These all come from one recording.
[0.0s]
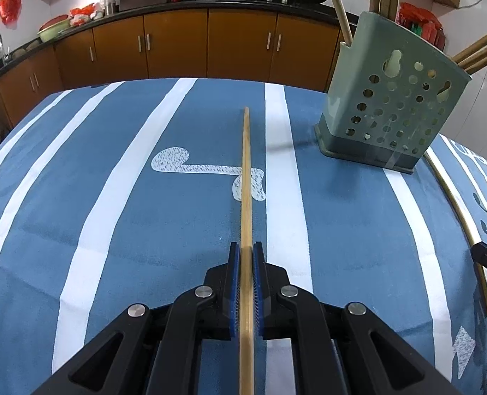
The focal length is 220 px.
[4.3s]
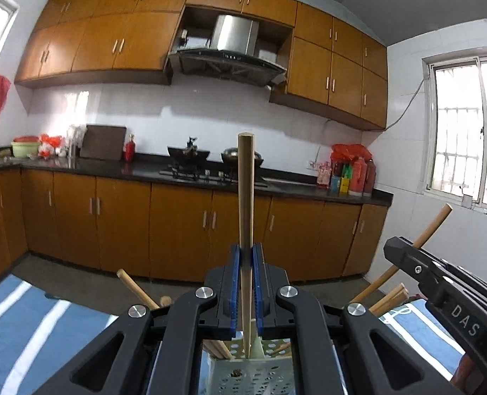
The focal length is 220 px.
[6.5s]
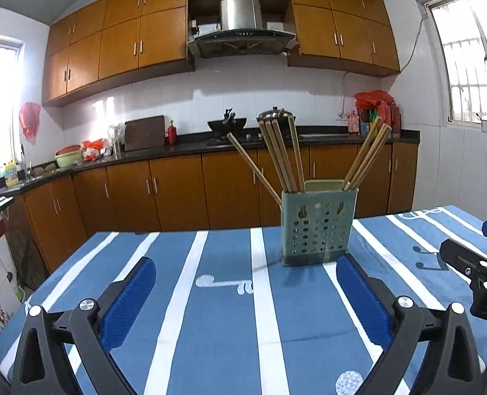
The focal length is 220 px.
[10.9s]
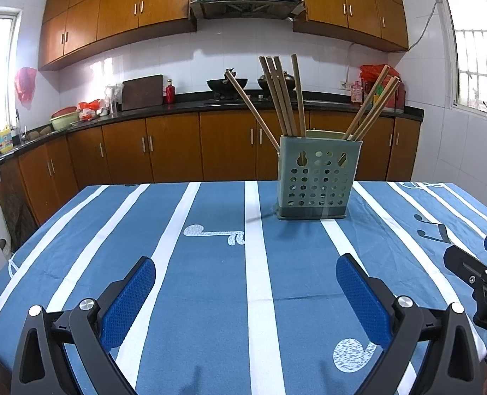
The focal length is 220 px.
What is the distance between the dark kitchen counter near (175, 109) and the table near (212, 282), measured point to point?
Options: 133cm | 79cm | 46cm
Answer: 133cm
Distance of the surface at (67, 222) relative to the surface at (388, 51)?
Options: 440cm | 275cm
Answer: 275cm
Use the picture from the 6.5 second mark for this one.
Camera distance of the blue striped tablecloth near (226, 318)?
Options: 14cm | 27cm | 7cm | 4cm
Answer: 27cm
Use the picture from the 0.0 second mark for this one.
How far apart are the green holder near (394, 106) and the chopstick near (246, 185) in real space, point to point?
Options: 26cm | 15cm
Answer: 15cm
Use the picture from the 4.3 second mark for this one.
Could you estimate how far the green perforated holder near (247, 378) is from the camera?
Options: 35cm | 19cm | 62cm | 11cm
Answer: 19cm
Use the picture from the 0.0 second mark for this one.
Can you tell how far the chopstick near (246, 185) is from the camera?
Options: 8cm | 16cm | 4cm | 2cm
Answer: 16cm
